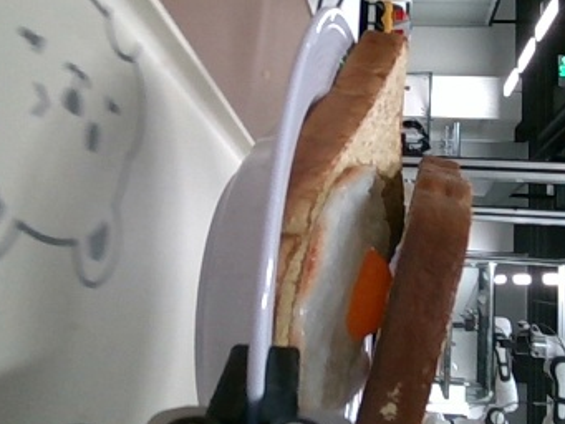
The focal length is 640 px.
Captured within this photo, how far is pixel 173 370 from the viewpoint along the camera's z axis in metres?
0.33

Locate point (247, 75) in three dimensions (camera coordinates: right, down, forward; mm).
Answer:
(-24, -97, 450)

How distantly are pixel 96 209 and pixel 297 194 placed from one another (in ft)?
0.28

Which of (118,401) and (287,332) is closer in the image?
(287,332)

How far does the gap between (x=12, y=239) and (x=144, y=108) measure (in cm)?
10.0

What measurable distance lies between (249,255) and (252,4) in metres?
0.33

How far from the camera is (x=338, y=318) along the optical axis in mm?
200

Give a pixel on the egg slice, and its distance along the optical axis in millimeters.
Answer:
(330, 254), 195 millimeters

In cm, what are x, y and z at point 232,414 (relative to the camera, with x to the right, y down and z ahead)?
(-1.0, 4.1, 13.2)

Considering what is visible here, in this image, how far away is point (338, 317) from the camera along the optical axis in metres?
0.20

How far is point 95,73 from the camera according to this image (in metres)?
0.22

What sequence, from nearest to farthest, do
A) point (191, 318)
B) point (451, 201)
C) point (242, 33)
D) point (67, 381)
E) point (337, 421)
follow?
1. point (337, 421)
2. point (451, 201)
3. point (67, 381)
4. point (191, 318)
5. point (242, 33)

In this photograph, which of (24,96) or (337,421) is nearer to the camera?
(337,421)

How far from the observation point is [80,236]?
0.729 ft

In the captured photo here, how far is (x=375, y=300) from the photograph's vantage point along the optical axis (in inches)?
8.23

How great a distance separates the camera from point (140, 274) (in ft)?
0.91

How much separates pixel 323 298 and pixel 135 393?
0.13 meters

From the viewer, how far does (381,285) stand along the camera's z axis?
211 millimetres
